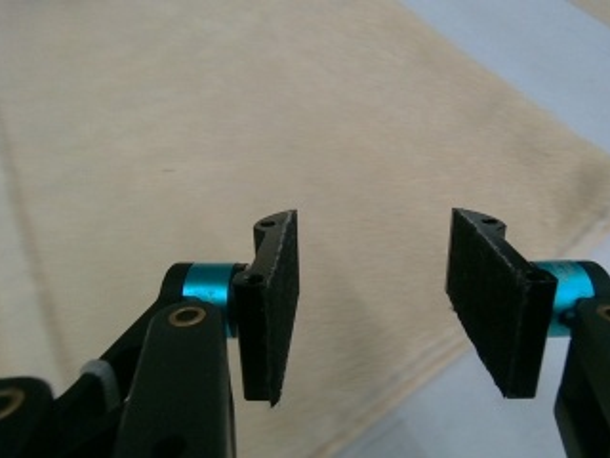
[request] Taking the surface at (591, 208) as the reference, how far behind it is the surface at (71, 149) in depth? In cm, please. Answer in JSON.
[reply] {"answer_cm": 3.1}
[request] How far from the camera would you say the surface at (399, 346) is? In cm, please. Answer in JSON.
[reply] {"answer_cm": 16.1}
[request] distance camera the surface at (206, 145)
In cm, please. Answer in JSON.
[reply] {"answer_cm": 21.7}
[request] The surface at (208, 373) is less than 2.3 cm from camera, true? Answer in JSON.
[reply] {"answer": false}
